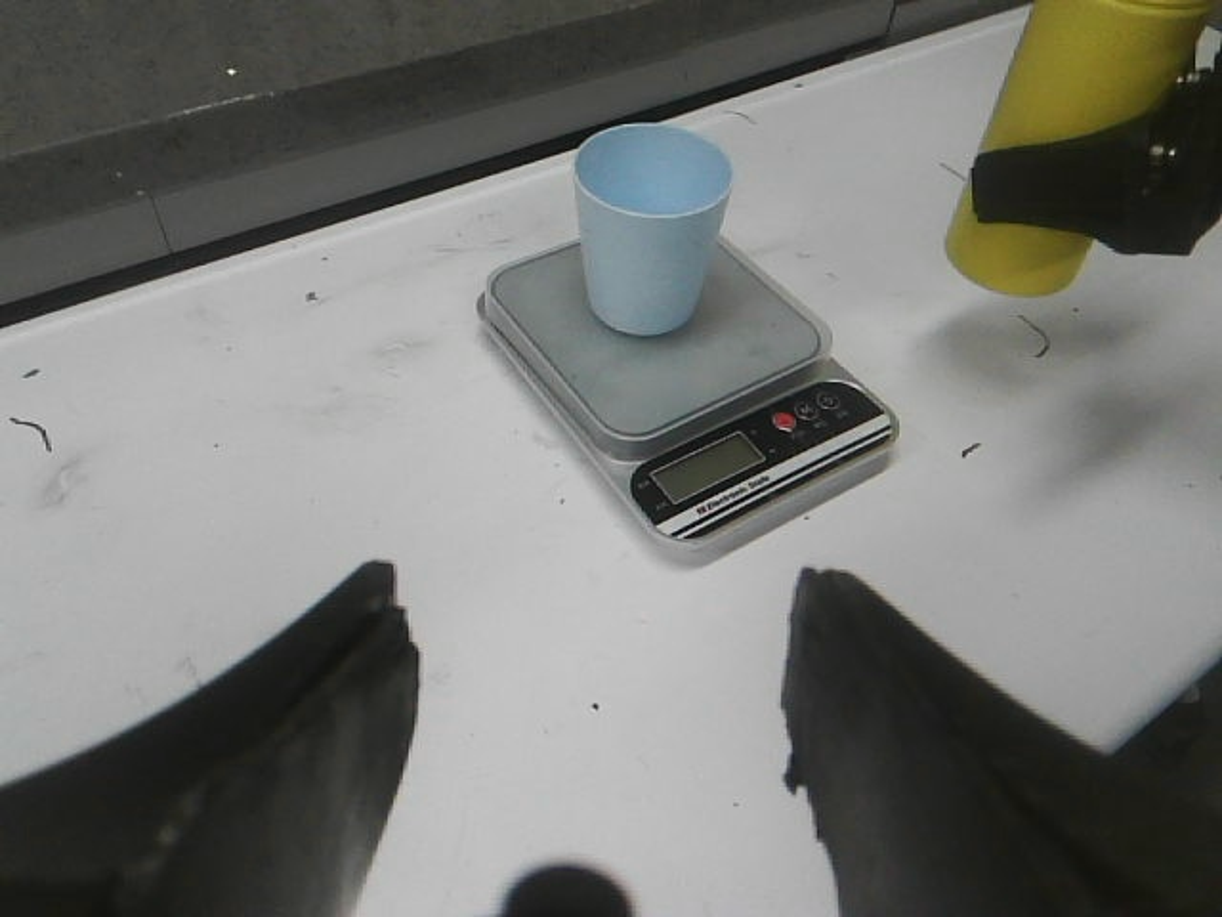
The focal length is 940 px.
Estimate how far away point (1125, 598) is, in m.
0.428
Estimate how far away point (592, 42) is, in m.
0.604
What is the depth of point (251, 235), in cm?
56.8
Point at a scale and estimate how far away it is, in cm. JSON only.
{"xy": [722, 425], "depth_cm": 45.8}
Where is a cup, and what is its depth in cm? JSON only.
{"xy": [652, 182], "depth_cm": 46.4}
